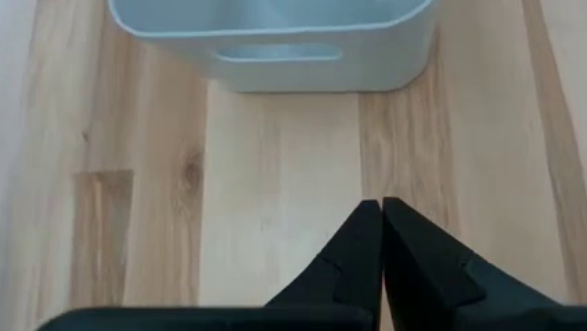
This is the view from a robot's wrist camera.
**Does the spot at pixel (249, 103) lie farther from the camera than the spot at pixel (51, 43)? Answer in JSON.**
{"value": false}

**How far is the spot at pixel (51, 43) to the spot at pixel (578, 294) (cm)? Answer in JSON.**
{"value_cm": 33.4}

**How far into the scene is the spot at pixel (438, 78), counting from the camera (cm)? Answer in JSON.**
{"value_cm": 22.5}

